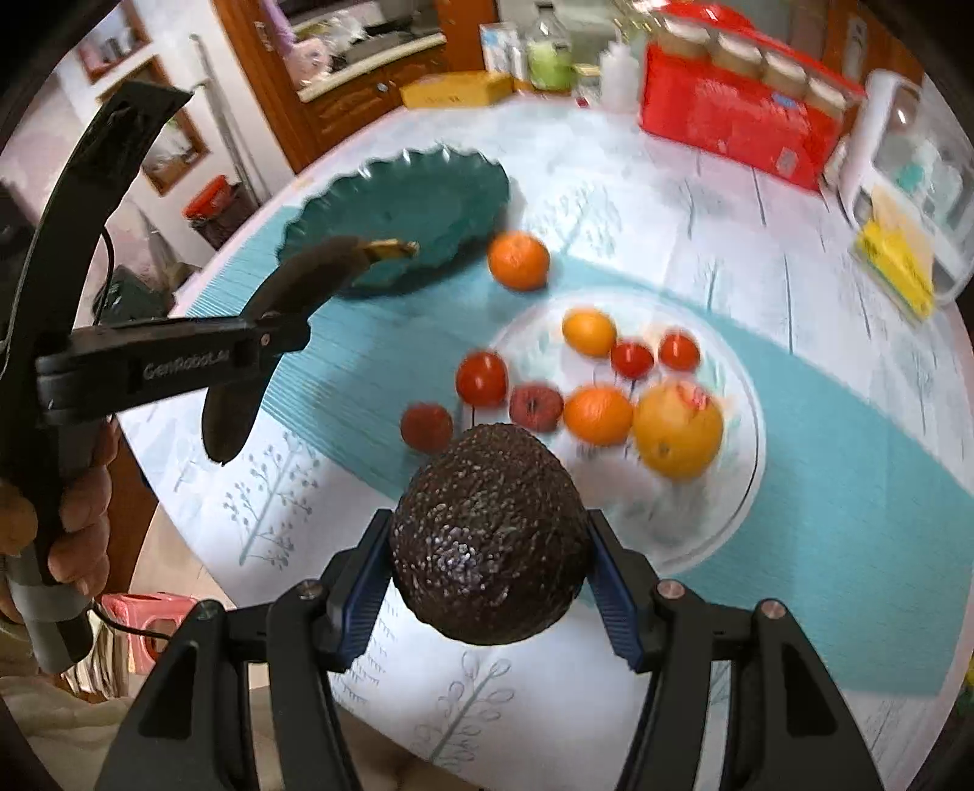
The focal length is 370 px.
Please state which is smaller in reality, the avocado or the large orange at [596, 413]. Answer: the large orange
in the image, relative to the white floral plate at [677, 522], is the avocado left or right? Answer: left
Relative to the large orange at [596, 413], is the avocado farther from or closer to the camera? Answer: closer
How should the large orange at [596, 413] be displaced, using the camera's left/right, up/down and forward/back directions, so that it sits where the white floral plate at [677, 522] is? Answer: right by 53 millimeters, then down by 63 millimeters, then forward by 2 millimeters
quick one: in the image, would the avocado go down or up to get to the large orange at [596, 413]? Answer: up
